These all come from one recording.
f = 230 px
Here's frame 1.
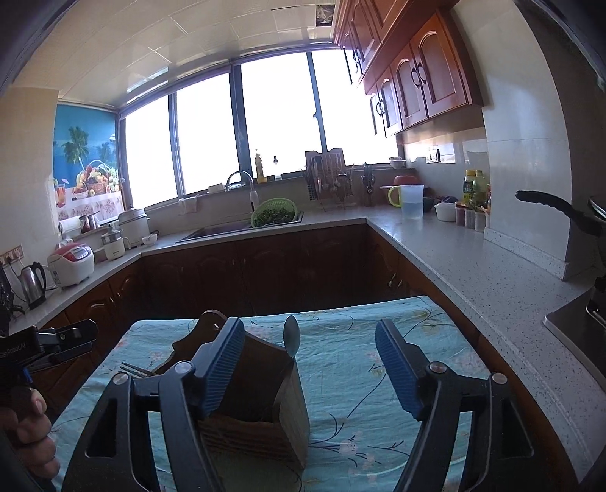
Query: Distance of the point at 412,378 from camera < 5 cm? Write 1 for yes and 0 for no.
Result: 0
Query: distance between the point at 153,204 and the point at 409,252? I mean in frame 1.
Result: 213.4 cm.
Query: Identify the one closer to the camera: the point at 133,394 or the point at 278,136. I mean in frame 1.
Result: The point at 133,394.
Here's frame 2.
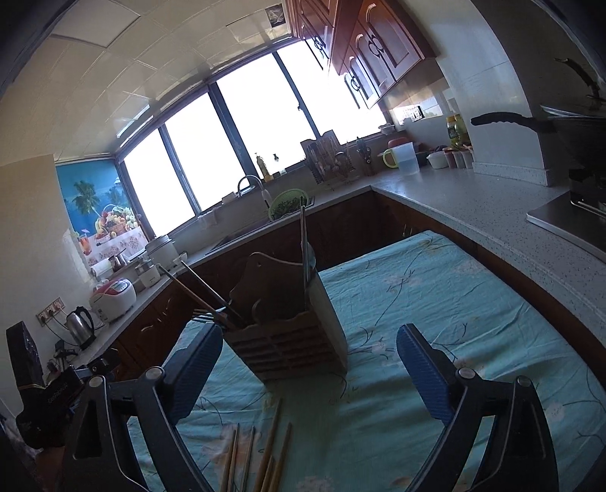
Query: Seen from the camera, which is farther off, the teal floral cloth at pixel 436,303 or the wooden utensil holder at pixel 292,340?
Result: The teal floral cloth.
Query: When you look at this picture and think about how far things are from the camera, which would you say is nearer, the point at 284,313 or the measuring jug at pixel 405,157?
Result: The point at 284,313.
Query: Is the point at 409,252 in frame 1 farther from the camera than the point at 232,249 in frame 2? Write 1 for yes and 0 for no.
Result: 0
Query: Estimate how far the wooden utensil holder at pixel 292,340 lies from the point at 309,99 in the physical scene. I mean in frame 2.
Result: 227.6 cm.
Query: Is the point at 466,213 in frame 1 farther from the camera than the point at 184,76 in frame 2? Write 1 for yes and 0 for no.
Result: 0
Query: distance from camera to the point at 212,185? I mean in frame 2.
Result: 207.4 cm.
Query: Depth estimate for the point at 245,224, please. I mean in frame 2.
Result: 196.9 cm.
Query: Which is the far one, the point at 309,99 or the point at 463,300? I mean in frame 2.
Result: The point at 309,99.
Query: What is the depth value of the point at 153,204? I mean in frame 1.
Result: 177.7 cm.
